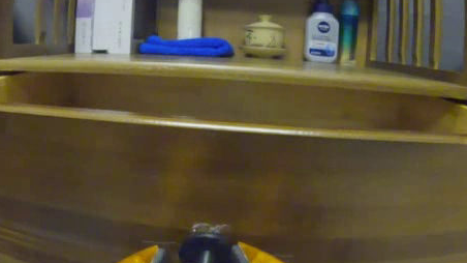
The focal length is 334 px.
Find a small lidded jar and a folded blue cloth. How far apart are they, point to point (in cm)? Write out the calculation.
Small lidded jar: at (262, 36), depth ≈ 54.3 cm
Folded blue cloth: at (186, 45), depth ≈ 49.6 cm
Offset in the image plane ≈ 13.0 cm
Depth offset = 54.3 − 49.6 = 4.7 cm
Straight-line distance = √(offset in the image plane² + depth offset²) = √(13.0² + 4.7²) = 13.8 cm
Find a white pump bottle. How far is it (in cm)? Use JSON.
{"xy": [189, 5], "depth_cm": 57.3}
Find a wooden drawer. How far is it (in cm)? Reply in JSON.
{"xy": [238, 184], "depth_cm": 13.3}
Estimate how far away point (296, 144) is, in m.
0.127
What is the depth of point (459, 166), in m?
0.125
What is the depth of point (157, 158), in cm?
13.3
